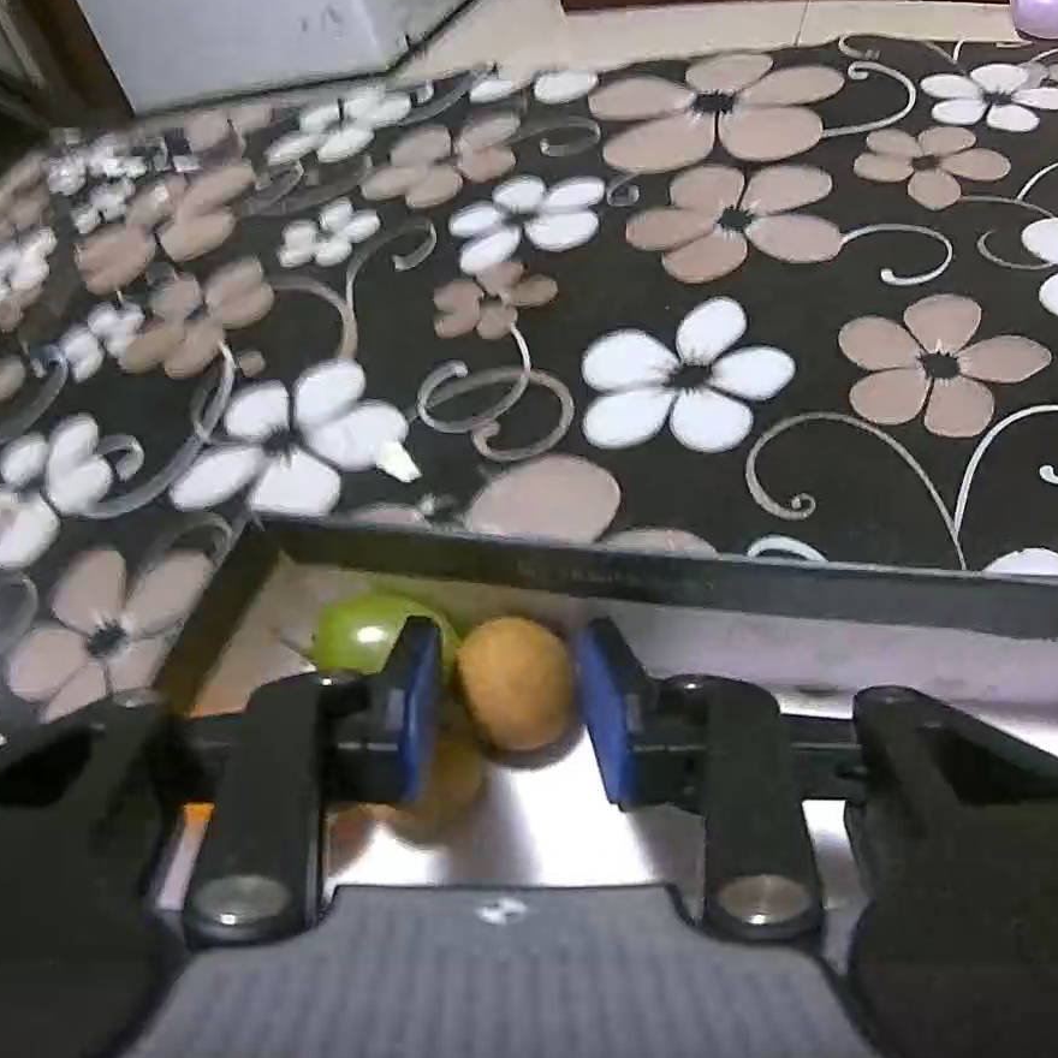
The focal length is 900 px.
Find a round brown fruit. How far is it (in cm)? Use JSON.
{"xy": [517, 684], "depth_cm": 16.0}
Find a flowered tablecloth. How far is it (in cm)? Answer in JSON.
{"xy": [731, 358], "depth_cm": 23.6}
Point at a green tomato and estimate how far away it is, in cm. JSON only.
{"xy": [363, 628], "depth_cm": 17.4}
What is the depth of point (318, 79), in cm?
176.3
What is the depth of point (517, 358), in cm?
26.3
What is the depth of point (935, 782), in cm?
6.7
